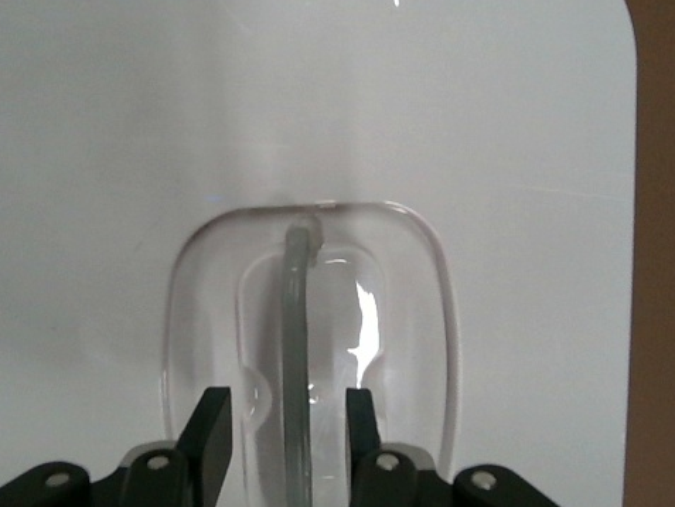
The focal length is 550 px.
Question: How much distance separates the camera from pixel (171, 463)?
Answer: I'd say 11.8 cm.

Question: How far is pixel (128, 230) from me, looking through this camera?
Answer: 16.5 cm.

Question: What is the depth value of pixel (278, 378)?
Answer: Depth: 18.3 cm.

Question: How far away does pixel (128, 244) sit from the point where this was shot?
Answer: I'd say 16.6 cm.

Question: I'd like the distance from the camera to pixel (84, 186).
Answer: Pixel (84, 186) sits about 16.1 cm away.

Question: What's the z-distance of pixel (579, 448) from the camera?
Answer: Roughly 20.4 cm from the viewpoint.

